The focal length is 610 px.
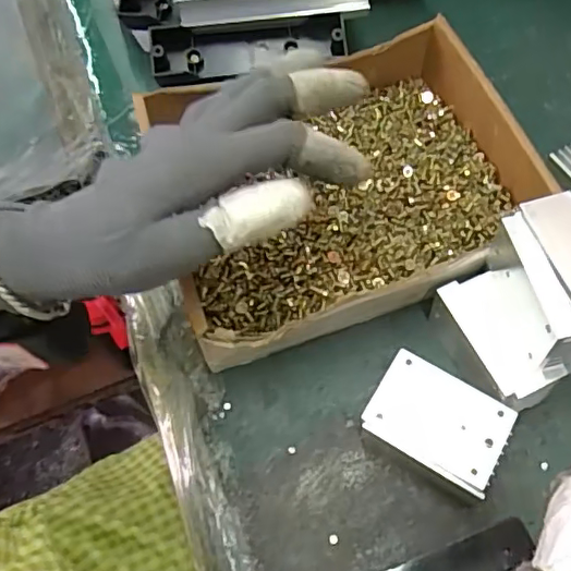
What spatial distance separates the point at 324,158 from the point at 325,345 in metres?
0.132

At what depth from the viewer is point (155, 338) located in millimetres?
369

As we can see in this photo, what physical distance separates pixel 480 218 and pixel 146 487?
1.071 feet

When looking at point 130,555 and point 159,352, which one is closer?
point 159,352

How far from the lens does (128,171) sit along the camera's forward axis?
26.2 centimetres

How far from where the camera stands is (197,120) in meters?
0.277

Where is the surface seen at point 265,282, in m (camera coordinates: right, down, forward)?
(-0.010, -0.002, 0.358)

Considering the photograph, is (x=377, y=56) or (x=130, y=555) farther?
(x=130, y=555)

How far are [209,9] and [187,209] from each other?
0.195 meters

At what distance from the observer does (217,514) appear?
320mm

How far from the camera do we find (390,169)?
15.26 inches

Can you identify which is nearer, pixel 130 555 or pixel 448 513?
pixel 448 513

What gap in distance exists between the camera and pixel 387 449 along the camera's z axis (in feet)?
1.076

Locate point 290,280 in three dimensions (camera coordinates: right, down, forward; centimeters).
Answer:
(0.4, -0.4, 35.9)

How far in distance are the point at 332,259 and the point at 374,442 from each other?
103 millimetres

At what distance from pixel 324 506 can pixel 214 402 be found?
0.081 meters

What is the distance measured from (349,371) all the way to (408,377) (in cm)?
4.8

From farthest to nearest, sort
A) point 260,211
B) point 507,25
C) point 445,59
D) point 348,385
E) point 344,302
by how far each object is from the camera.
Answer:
point 507,25, point 445,59, point 348,385, point 344,302, point 260,211

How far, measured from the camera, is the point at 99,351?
78.1 cm

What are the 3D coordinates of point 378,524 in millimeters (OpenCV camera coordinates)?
(48, 120, 315)

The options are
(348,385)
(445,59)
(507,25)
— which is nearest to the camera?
(348,385)

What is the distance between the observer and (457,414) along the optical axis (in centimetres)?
30.2

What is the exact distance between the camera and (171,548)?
456 millimetres
